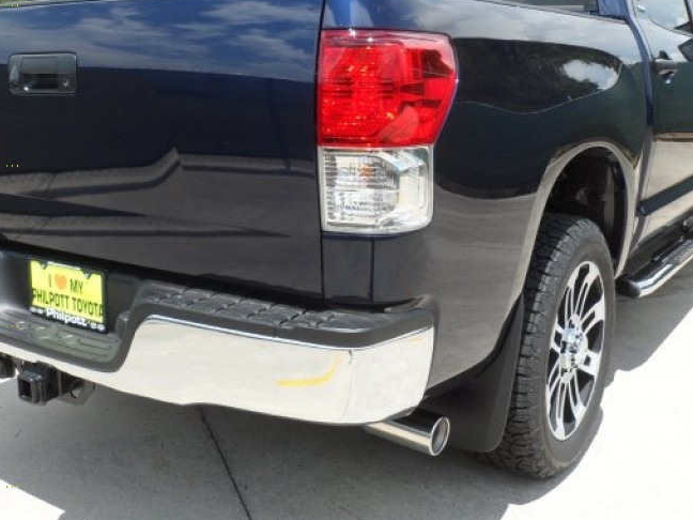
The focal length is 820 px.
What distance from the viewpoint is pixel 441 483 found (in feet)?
9.15

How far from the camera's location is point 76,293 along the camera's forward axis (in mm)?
2335

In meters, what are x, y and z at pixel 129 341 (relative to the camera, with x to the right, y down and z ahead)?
(-0.54, 0.20, 2.07)

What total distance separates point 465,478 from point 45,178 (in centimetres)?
166

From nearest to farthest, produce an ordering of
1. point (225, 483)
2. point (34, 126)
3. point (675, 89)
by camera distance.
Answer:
point (34, 126)
point (225, 483)
point (675, 89)

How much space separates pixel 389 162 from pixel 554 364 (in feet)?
3.81

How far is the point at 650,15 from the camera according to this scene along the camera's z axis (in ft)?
11.3

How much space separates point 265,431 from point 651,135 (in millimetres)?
1870

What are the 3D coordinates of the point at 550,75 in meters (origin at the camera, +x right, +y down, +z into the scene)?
(0.59, -0.53, 2.35)

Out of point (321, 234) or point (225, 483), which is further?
point (225, 483)

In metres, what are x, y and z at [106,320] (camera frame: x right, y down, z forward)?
(-0.67, 0.17, 2.28)

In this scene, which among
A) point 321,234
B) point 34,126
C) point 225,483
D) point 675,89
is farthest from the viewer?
point 675,89

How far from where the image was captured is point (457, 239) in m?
2.02

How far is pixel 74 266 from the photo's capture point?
2.34 meters

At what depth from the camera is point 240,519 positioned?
8.49 ft

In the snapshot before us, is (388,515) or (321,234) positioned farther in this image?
(388,515)

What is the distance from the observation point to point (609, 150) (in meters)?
2.82

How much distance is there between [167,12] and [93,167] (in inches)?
18.7

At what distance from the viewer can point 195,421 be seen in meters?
3.22

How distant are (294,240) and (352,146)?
27 cm

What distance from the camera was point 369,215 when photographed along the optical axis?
72.8 inches

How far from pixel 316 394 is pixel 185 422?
1.49 m
